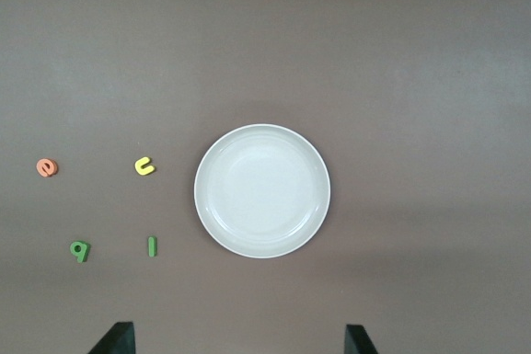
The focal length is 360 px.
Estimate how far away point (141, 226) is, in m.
0.552
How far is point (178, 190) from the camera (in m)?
0.542
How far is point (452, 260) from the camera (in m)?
0.569
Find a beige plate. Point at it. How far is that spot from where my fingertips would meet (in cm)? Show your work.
Where the fingertips would meet: at (243, 332), depth ≈ 16.4 cm
Beige plate: at (262, 190), depth ≈ 53.8 cm
Forward = object depth - fingertip depth = 53.8 - 16.4 = 37.4 cm
Right of the fingertips ≈ 0.5 cm
Down from the fingertips ≈ -7.8 cm
Straight-line distance = √(forward² + right² + down²) = √(37.4² + 0.5² + (-7.8)²) = 38.2 cm
